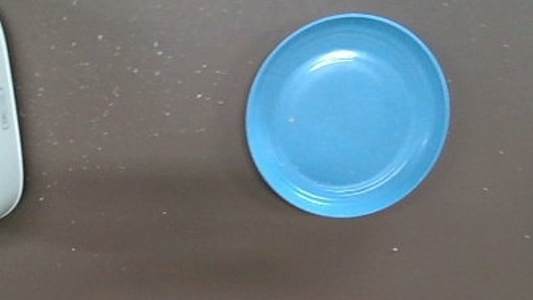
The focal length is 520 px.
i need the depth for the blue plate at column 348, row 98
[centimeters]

51.2 cm

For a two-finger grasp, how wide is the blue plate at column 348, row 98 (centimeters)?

19.7 cm

